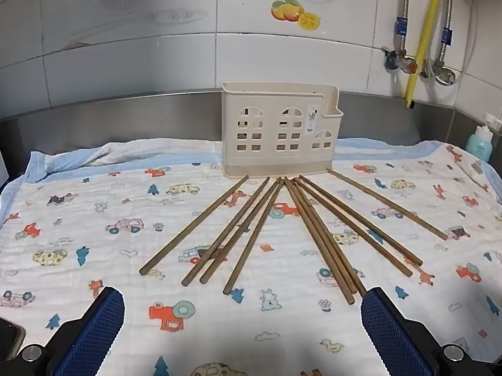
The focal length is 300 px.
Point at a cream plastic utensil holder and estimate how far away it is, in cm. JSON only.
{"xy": [280, 130], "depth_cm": 43.5}
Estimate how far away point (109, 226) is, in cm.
36.2
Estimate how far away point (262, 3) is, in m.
0.44
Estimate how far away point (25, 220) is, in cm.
36.0
